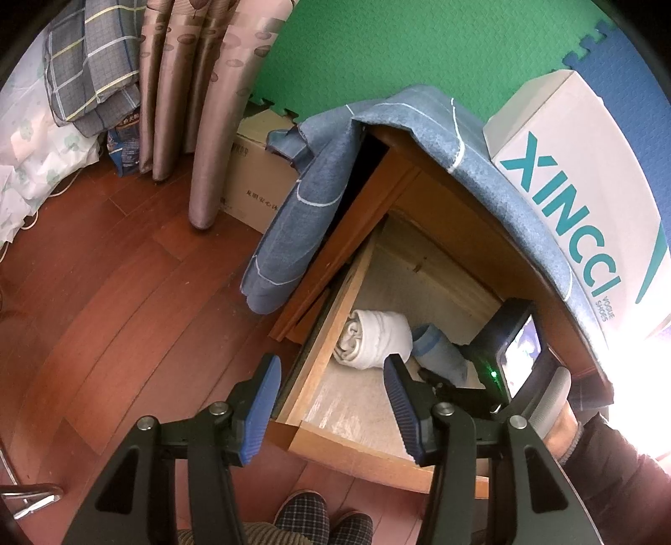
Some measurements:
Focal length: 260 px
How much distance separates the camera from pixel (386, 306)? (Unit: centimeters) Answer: Looks like 35.1cm.
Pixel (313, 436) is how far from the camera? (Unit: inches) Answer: Maybe 4.8in.
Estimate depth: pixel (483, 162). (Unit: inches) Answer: Around 4.7in.
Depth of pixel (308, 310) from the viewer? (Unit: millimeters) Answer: Roughly 421mm from the viewpoint.
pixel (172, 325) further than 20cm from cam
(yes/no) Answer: Yes
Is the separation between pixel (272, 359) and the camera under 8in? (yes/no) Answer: Yes
